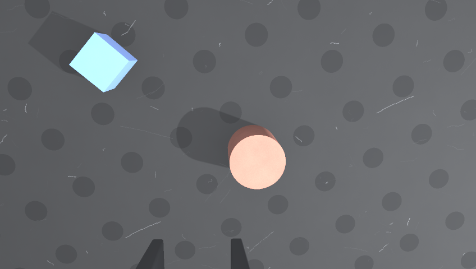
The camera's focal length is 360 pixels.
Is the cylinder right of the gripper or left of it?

right

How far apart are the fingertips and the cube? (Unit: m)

0.246

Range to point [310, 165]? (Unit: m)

0.400

